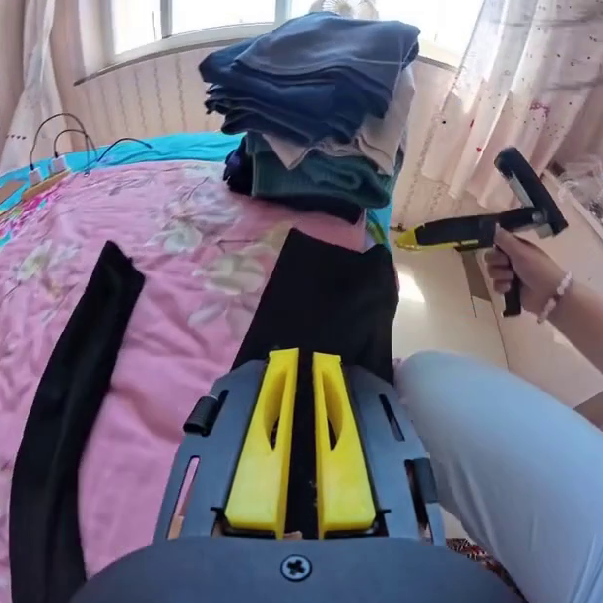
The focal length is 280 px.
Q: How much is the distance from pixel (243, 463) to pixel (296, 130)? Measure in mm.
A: Just about 421 mm.
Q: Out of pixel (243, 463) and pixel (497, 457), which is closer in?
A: Pixel (243, 463) sits closer.
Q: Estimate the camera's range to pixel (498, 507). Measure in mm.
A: 191 mm or so.
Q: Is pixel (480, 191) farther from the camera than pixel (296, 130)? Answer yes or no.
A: yes
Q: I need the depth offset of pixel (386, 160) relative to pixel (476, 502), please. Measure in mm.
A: 205 mm behind.
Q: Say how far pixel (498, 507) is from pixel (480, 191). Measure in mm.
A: Straight line: 1483 mm.
